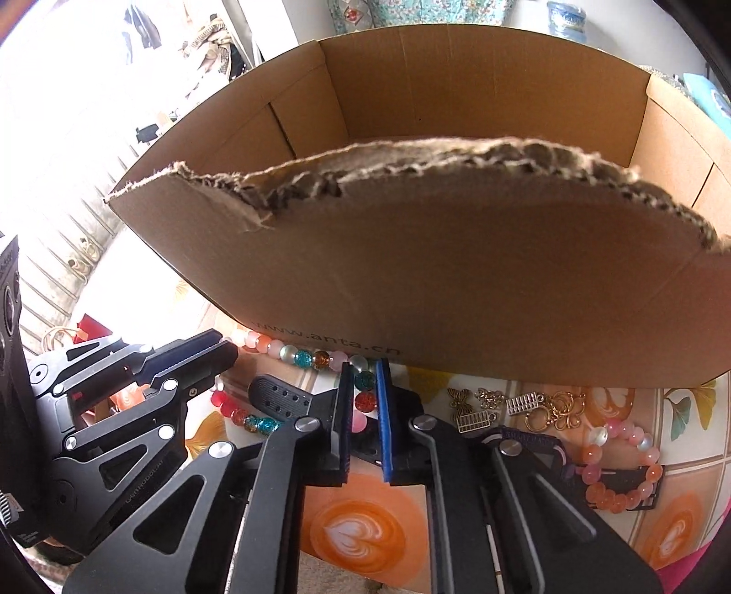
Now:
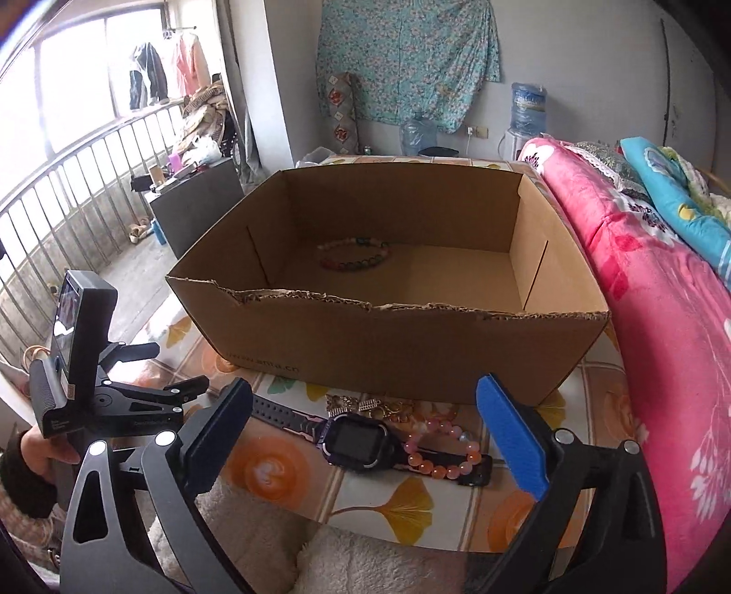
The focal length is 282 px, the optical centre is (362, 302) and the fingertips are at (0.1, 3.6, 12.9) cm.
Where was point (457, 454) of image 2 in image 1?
[631, 468]
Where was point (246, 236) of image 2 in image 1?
[269, 119]
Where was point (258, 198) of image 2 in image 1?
[283, 65]
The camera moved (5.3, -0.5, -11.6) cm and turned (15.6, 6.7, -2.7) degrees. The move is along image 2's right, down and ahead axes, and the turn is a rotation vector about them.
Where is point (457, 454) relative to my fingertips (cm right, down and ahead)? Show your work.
Match in image 1: (631, 468)
Lens distortion: too large to triangulate
Estimated depth ≈ 17.3 cm
Right of the camera ≈ 6.8 cm
Down from the camera ≈ 11.0 cm
Offset = (right, down, depth) - fingertips = (6.8, 11.0, 17.3) - (0.1, 3.6, 12.9) = (6.7, 7.4, 4.4) cm
Between the fingers? no
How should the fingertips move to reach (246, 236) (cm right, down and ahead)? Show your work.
Match in image 1: (269, 119)
Lens distortion: too large to triangulate
Estimated depth ≈ 26.9 cm
Right of the camera ≈ -12.1 cm
Down from the camera ≈ -6.8 cm
Offset = (right, down, depth) - fingertips = (-12.1, -6.8, 26.9) - (0.1, 3.6, 12.9) = (-12.2, -10.4, 14.0) cm
Between the fingers? no
